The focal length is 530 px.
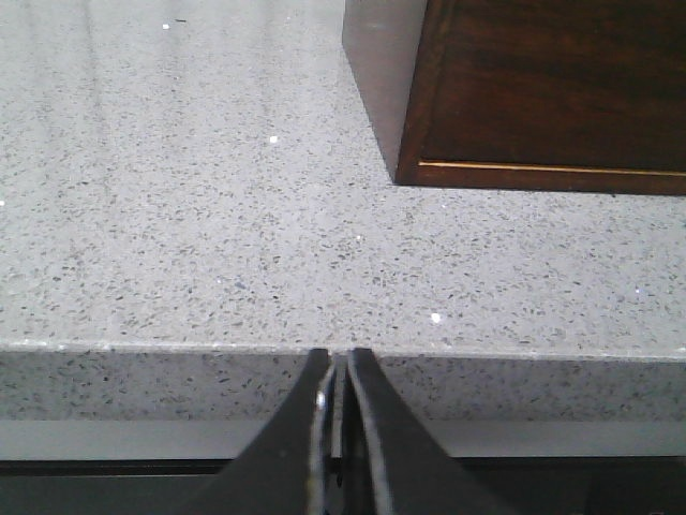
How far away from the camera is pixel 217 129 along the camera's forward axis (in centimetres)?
30.4

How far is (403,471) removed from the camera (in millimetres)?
70

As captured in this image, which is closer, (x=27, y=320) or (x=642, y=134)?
(x=27, y=320)

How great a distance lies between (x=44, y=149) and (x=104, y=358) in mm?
144

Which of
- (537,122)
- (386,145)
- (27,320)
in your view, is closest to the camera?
(27,320)

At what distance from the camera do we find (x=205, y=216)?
0.767ft

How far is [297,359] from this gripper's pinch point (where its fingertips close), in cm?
6.5

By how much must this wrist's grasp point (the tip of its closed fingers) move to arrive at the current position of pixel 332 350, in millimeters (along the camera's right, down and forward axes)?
(-3, 6, 62)

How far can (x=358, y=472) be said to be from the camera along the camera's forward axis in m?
0.081

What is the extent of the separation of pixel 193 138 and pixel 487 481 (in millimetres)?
220

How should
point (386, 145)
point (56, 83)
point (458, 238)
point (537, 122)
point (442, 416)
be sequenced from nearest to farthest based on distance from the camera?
point (442, 416) → point (458, 238) → point (537, 122) → point (386, 145) → point (56, 83)

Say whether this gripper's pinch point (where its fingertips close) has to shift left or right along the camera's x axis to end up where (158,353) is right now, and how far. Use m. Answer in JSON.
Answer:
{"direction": "left", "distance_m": 0.060}

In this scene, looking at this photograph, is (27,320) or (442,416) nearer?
(27,320)

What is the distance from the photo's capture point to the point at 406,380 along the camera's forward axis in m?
0.190

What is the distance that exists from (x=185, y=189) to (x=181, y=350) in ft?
0.325

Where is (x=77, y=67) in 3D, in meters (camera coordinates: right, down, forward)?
(-0.178, -0.113, 0.357)

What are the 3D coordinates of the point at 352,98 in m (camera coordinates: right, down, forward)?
(0.006, -0.096, 0.367)

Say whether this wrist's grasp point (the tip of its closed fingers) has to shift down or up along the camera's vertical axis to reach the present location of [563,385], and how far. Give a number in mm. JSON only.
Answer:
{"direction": "down", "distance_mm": 22}

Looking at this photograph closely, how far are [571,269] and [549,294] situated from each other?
2.3cm

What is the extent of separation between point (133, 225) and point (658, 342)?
0.211 meters

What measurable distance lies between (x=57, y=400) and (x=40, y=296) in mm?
36

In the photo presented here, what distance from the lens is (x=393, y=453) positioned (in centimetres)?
7.4

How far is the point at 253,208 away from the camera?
0.242 m

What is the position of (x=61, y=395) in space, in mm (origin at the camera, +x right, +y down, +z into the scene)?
(-94, 53, 178)

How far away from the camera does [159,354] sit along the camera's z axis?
173 millimetres

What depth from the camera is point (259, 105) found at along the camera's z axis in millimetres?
339

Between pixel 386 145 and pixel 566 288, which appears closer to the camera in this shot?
pixel 566 288
